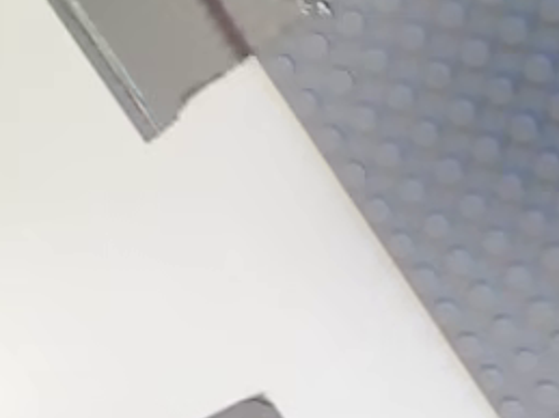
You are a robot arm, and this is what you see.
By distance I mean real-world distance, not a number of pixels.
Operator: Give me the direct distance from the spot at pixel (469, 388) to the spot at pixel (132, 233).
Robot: 7.6 cm
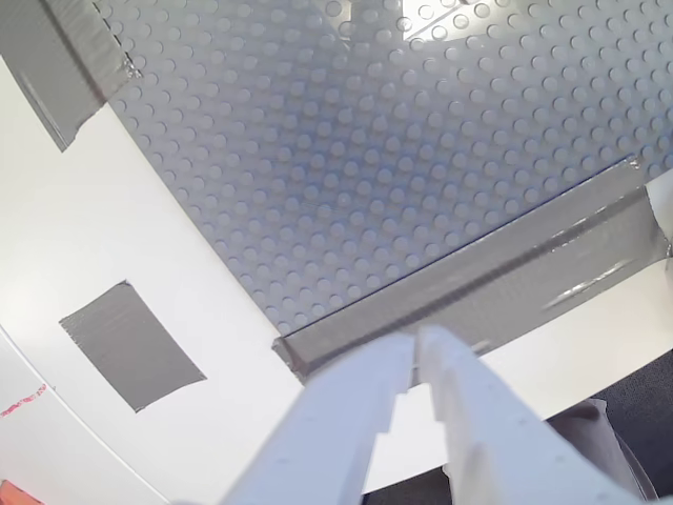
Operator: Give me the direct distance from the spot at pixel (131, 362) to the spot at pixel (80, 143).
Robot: 10.3 cm
